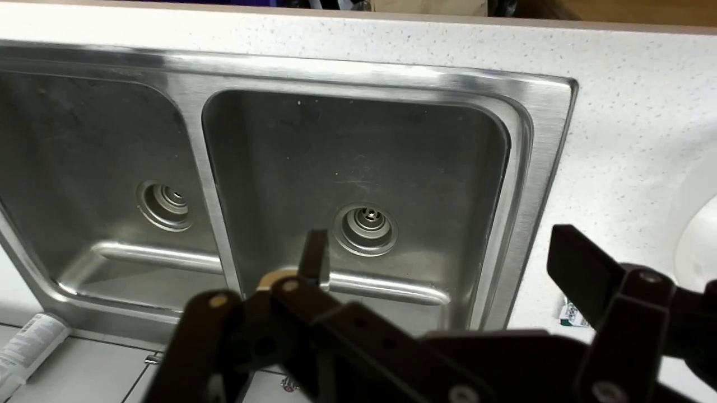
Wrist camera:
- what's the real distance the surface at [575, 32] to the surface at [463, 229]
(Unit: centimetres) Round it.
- Approximately 28 centimetres.
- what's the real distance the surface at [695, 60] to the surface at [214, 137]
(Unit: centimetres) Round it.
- Approximately 47 centimetres.
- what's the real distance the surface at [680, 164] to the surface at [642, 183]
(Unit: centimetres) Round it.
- Approximately 4 centimetres.
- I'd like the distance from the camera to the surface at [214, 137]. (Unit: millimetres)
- Looks like 481 millimetres.
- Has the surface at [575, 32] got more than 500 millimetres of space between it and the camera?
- no
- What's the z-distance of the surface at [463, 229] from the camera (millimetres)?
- The depth is 559 millimetres.
